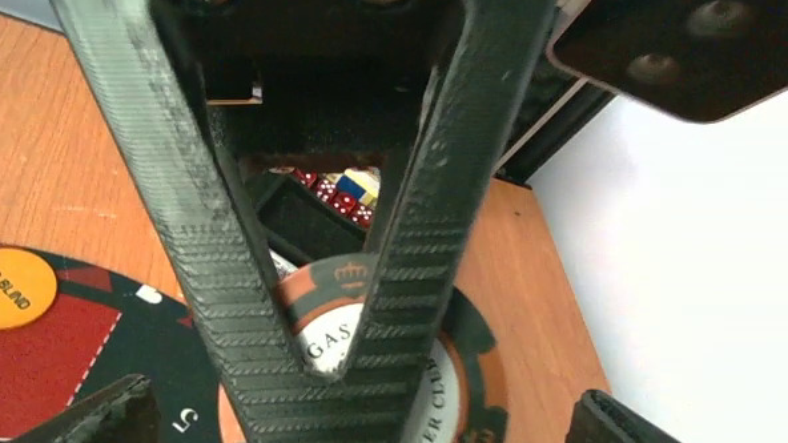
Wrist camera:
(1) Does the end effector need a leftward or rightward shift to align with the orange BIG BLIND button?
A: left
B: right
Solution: A
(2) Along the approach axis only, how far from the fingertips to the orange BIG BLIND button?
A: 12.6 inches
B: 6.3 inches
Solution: B
